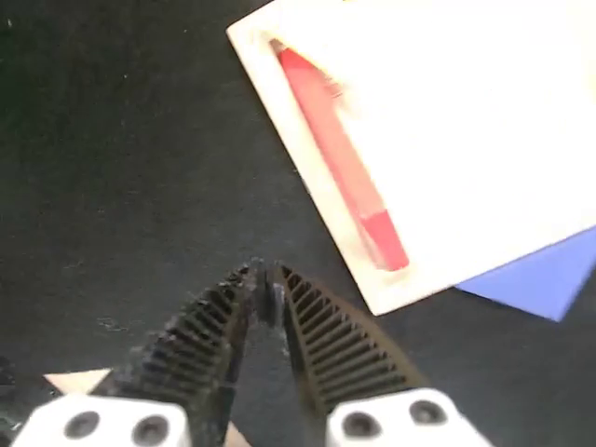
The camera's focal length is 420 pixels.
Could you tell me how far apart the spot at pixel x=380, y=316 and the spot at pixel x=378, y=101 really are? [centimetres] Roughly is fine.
9 centimetres.
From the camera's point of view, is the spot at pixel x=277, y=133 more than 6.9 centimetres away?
Yes.
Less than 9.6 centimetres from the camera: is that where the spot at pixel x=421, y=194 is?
No.
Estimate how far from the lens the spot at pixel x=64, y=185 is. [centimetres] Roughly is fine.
16 centimetres.
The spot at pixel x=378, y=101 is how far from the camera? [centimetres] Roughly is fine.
15 centimetres.
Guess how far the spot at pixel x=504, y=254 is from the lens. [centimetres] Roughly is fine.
17 centimetres.
